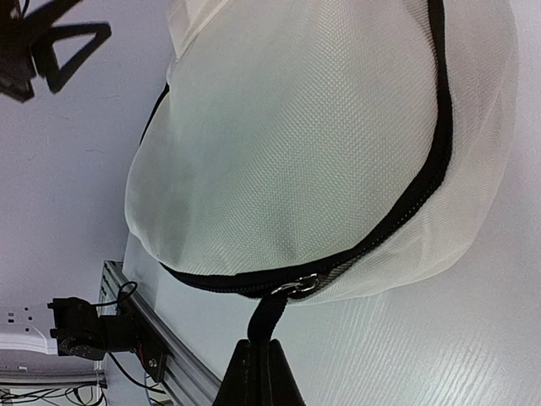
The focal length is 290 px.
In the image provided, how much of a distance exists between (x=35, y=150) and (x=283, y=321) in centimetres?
51.5

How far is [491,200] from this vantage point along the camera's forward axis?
15.2 centimetres

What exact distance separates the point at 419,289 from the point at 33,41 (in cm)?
36.6

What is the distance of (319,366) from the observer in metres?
0.218

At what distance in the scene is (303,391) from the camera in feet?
0.727

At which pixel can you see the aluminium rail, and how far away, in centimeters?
(186, 372), 32.8 centimeters

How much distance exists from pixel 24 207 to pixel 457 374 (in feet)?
2.154

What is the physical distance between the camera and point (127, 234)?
581 mm

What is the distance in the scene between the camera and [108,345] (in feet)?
1.186

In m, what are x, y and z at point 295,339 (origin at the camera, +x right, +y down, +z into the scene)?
(0.028, 0.122, 0.241)

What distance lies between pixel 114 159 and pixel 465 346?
611mm

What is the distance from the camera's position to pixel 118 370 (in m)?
0.494

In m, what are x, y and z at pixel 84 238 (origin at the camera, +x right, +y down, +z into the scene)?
(-0.369, 0.072, 0.519)

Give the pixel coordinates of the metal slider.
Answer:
[297, 286]

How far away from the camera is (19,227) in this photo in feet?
1.381

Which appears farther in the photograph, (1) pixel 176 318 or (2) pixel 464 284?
(1) pixel 176 318

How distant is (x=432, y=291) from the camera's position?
17.2cm

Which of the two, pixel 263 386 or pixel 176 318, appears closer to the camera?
pixel 263 386

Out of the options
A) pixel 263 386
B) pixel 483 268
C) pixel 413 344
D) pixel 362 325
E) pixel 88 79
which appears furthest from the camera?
pixel 88 79
